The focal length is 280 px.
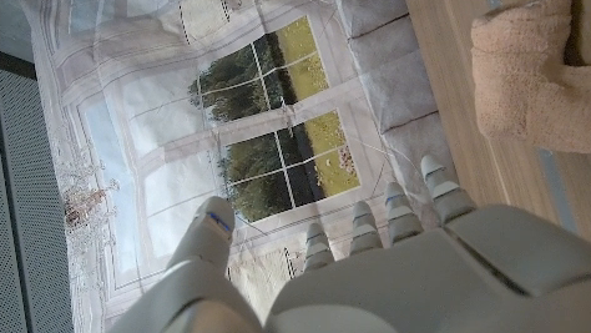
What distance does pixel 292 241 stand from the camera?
1.591ft

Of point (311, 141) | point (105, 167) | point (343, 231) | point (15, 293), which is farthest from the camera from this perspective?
point (15, 293)

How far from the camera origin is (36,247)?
1.262 metres

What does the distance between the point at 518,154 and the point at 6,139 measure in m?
1.766

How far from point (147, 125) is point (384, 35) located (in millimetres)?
495

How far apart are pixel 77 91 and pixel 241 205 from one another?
48.4 cm

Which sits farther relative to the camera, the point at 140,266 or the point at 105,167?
the point at 105,167

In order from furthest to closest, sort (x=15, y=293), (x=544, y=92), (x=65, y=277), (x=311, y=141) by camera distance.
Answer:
(x=65, y=277) → (x=15, y=293) → (x=311, y=141) → (x=544, y=92)

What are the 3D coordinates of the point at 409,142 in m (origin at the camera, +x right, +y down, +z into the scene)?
(0.207, -0.039, 0.482)

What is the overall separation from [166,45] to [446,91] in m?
0.594

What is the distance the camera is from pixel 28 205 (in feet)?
4.221

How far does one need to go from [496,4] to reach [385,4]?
1.146 feet

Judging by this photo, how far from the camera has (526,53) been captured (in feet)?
0.510

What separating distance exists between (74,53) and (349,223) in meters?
0.725

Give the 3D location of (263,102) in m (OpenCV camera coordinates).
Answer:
(-0.060, -0.116, 0.573)

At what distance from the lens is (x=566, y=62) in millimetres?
165

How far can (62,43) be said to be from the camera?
73.1 centimetres

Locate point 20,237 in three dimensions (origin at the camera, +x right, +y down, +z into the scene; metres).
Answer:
(-1.094, 0.268, 1.229)

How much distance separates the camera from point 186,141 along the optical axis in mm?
565

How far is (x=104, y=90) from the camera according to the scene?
0.665 metres

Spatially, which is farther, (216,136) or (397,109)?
(216,136)

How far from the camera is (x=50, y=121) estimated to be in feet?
2.448

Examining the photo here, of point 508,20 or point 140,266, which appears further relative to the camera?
point 140,266
